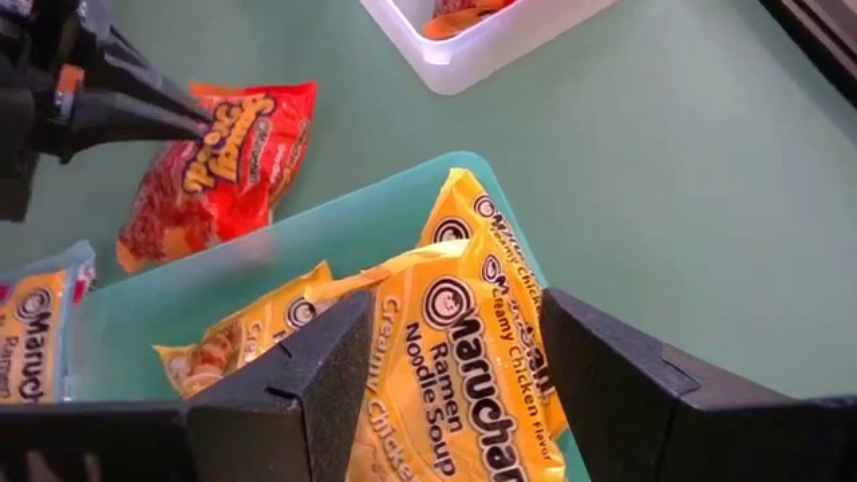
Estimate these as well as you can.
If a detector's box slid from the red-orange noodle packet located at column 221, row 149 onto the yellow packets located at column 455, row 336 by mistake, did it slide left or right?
right

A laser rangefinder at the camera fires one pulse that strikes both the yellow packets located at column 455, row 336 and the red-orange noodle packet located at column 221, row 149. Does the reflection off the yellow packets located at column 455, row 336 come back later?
no

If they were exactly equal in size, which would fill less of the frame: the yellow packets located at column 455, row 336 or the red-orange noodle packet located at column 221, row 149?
the red-orange noodle packet

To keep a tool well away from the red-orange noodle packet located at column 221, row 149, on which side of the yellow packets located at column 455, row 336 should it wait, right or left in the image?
right

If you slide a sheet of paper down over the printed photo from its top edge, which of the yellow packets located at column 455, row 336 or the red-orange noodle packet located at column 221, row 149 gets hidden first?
the red-orange noodle packet

